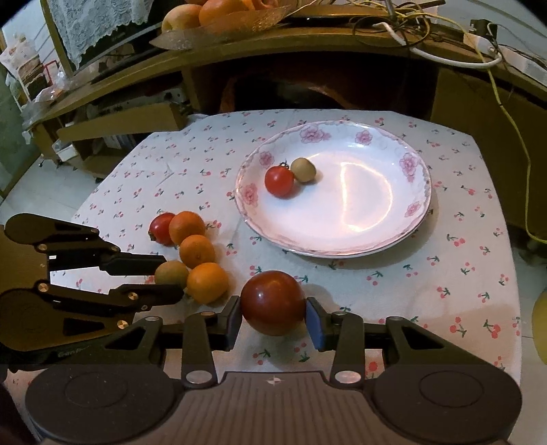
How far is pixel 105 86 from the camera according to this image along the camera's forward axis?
35.8cm

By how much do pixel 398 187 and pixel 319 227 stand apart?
8.7 cm

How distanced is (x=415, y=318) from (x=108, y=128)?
680 millimetres

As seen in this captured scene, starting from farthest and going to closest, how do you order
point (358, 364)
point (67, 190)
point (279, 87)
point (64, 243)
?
point (67, 190), point (279, 87), point (64, 243), point (358, 364)

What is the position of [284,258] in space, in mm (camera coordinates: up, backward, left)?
(-15, -211, -7)

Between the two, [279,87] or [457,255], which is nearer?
[457,255]

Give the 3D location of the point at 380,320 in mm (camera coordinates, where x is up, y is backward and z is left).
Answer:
(-56, -164, -75)

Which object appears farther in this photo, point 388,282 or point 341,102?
point 341,102

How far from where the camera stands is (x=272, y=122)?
34.6 cm

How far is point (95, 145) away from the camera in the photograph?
74.1cm

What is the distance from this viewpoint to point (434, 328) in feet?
0.490

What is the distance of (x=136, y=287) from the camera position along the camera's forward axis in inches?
5.91

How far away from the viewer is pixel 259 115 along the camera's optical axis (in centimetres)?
36.6

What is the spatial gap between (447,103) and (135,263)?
413 millimetres

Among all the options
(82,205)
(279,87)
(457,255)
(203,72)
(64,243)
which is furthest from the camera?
(279,87)

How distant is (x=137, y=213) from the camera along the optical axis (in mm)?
286

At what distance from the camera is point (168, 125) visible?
397mm

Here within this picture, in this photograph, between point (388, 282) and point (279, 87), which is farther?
point (279, 87)

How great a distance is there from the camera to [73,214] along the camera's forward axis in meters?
0.782

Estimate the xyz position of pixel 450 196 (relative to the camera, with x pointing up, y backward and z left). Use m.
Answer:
(0.046, -0.212, -0.178)

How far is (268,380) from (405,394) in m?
0.033

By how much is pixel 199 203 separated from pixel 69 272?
0.662 feet

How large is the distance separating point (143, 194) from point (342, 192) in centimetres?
25.3
